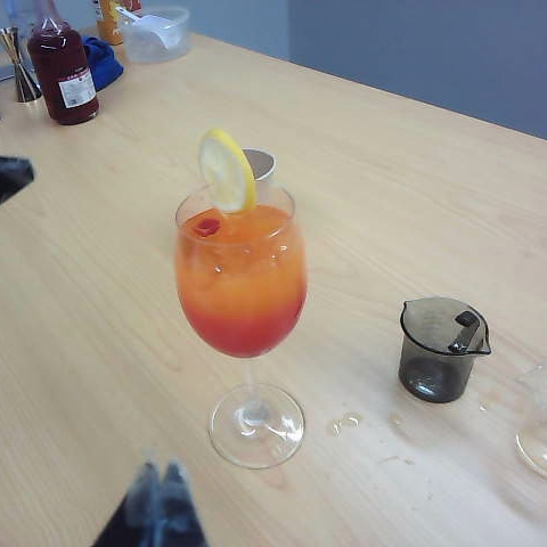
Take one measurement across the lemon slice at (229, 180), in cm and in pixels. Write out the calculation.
True size ≈ 4.9 cm
Edge pixels: (210, 129), (241, 211)
Size in pixels = √((241 − 210)² + (211 − 129)²) = 88 px
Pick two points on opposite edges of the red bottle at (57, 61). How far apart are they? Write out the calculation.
True size ≈ 8.3 cm
Edge pixels: (35, 69), (84, 53)
Size in pixels = √((84 − 35)² + (69 − 53)²) = 52 px
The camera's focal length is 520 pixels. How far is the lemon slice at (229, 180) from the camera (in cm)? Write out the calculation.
Depth = focal length × true size / size in pixels = 520 × 4.9 / 88 = 29.0 cm
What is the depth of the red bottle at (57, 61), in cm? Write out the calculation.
Depth = focal length × true size / size in pixels = 520 × 8.3 / 52 = 83.0 cm
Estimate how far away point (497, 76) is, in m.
1.582
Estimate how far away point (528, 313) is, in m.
0.458
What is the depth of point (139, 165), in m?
0.756
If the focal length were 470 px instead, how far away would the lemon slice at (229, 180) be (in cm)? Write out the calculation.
Depth = focal length × true size / size in pixels = 470 × 4.9 / 88 = 26.2 cm
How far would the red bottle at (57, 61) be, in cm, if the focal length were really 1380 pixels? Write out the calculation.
Depth = focal length × true size / size in pixels = 1380 × 8.3 / 52 = 220.3 cm
